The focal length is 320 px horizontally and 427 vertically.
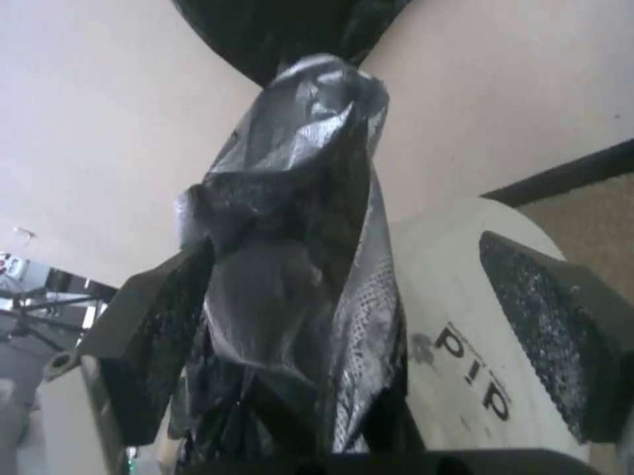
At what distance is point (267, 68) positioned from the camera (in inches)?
14.98

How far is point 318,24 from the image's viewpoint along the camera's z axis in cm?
33.9

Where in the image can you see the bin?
(456, 297)

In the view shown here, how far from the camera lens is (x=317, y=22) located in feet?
1.104

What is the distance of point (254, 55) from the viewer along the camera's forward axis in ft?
1.205

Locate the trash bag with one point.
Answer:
[296,231]
